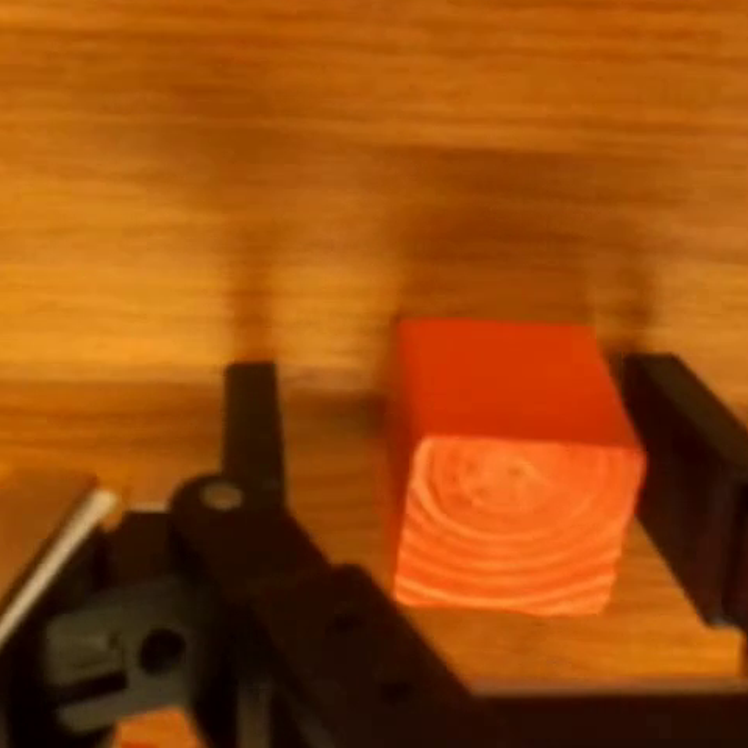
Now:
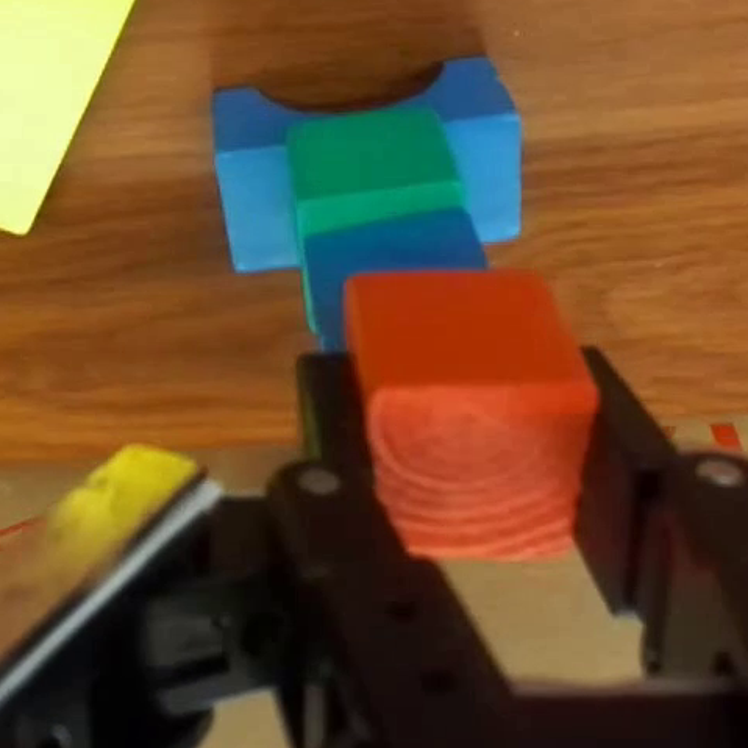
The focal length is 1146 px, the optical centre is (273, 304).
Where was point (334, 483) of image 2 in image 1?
on the gripper
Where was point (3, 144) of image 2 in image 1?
out of view
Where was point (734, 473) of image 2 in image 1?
on the gripper
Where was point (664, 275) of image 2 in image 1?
hidden
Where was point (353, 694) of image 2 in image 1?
on the gripper
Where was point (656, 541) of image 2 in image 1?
on the gripper
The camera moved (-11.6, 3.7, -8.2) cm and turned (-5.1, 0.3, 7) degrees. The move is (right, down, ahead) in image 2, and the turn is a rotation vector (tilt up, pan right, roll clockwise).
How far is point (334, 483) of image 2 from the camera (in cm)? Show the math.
Match in image 1: it moves with the camera, so can't triangulate
Estimated depth ≈ 12.3 cm
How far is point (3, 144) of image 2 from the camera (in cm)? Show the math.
Match in image 1: out of view, so can't triangulate
Estimated depth ≈ 24.0 cm
